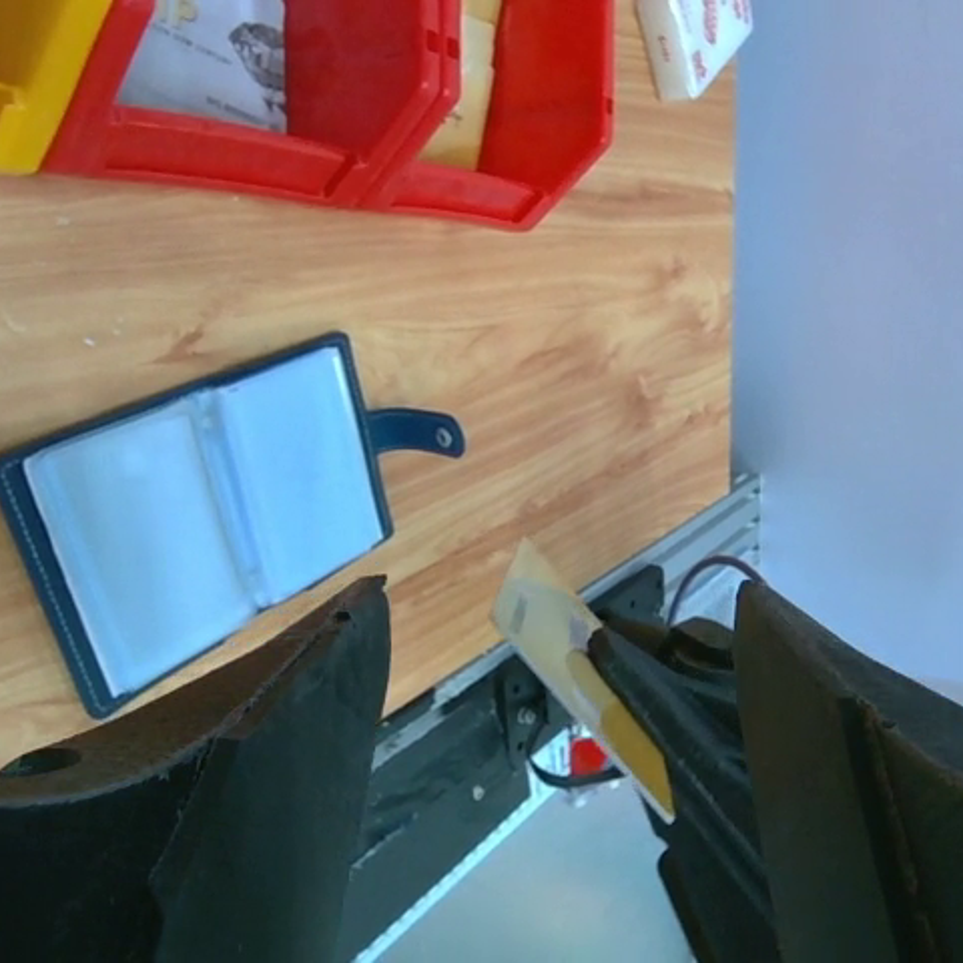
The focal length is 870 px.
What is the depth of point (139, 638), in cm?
32.2
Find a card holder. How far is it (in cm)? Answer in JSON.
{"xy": [105, 500], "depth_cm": 30.4}
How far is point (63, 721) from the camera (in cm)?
31.0
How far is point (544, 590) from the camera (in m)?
0.22
